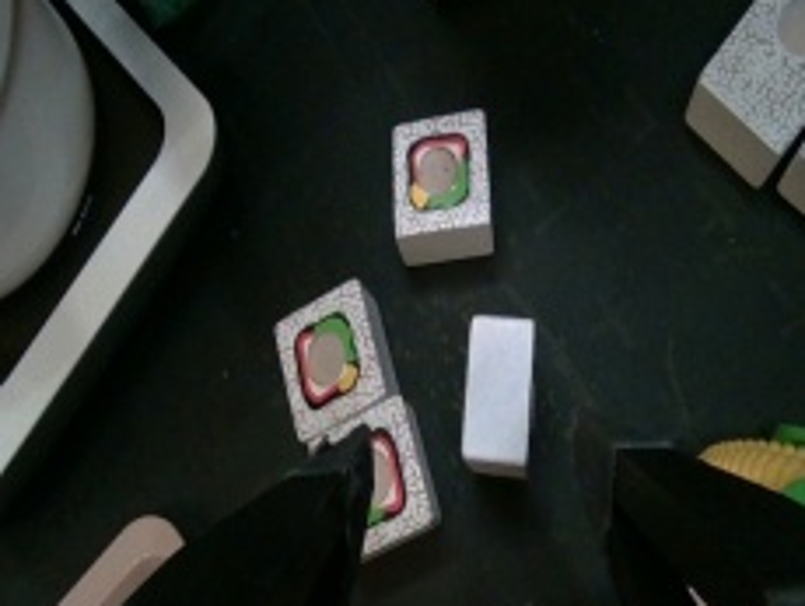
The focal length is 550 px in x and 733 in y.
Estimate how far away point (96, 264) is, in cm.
22.0
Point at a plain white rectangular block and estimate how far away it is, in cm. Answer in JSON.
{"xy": [502, 348], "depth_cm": 18.1}
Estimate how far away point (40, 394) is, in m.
0.214
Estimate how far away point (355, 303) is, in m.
0.209
